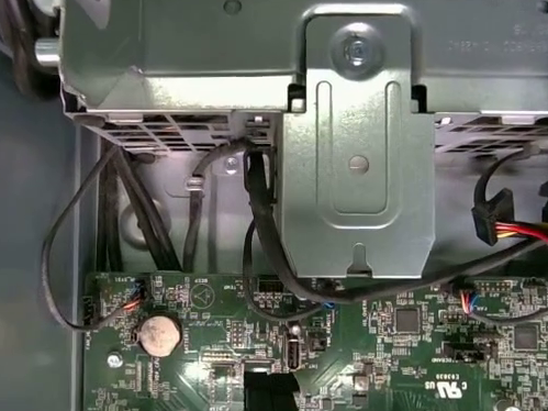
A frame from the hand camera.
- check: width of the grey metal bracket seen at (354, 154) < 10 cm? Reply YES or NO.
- YES
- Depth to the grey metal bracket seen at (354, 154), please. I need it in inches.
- 5.4 in
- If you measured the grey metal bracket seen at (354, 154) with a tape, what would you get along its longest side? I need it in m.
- 0.082 m
